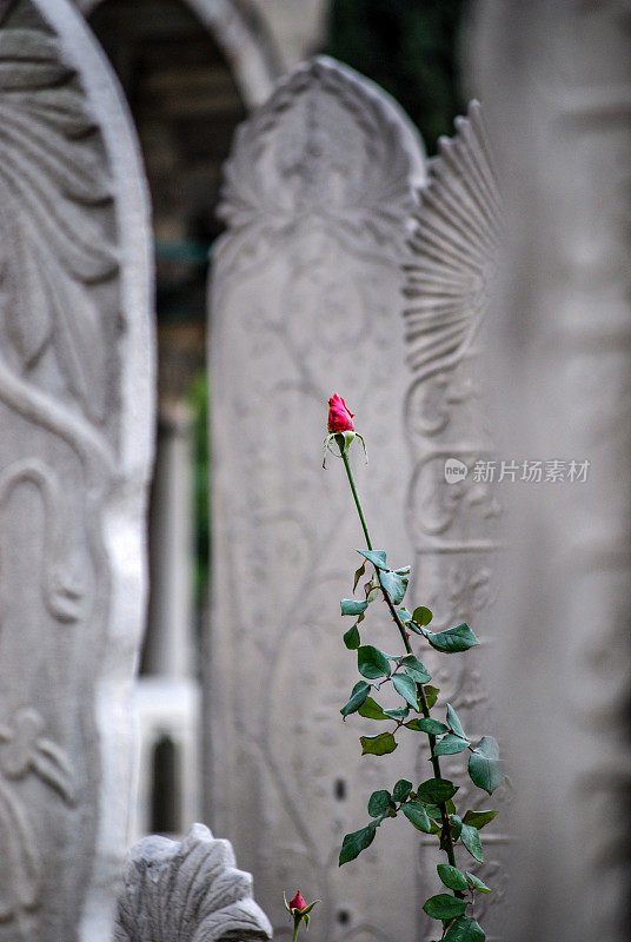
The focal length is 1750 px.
Query: What is the distance between the camera and the spot at pixel (92, 91)?
[A] 5.9ft
[B] 4.1ft
[C] 2.9ft
Result: [A]
Query: How far do you reckon the green leaf located at (486, 765) is from the rose stem located at (407, 649)?
[A] 0.4ft
[B] 0.9ft
[C] 0.2ft
[D] 0.6ft
Result: [A]
Query: Estimate the distance between the camera and the rose stem located at (407, 649).
[A] 4.5ft
[B] 9.4ft
Result: [A]
Query: Is the spot at pixel (70, 757) out past 2ft from the camera?
[A] No
[B] Yes
Result: [B]
Query: what's the gap in depth from the spot at pixel (510, 621) to the spot at pixel (28, 750)
[A] 3.7ft
[B] 6.4ft
[C] 2.1ft
Result: [C]
